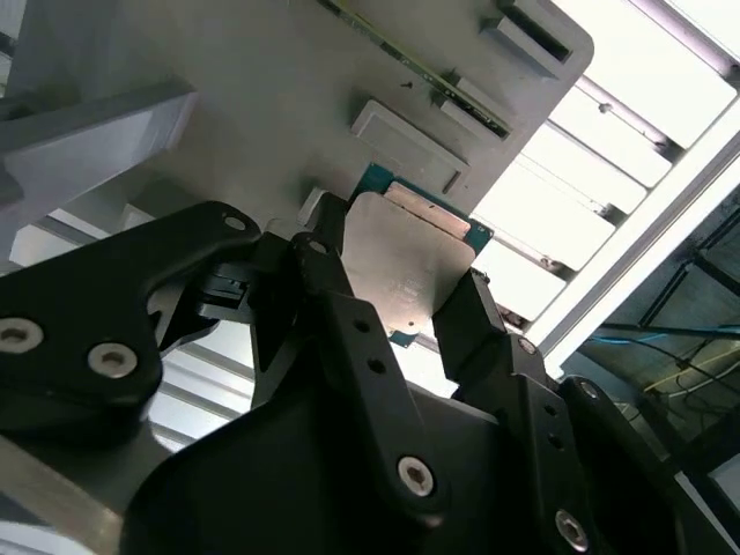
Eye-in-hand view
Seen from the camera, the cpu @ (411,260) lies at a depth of 0.146 m.
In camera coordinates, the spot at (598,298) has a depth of 0.266 m.
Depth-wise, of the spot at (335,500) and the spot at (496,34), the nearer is the spot at (335,500).
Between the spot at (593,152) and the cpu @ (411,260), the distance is 0.141 m.
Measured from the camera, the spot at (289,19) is 0.196 m away.
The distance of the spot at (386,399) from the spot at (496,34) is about 0.171 m.
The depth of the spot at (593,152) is 0.229 m.
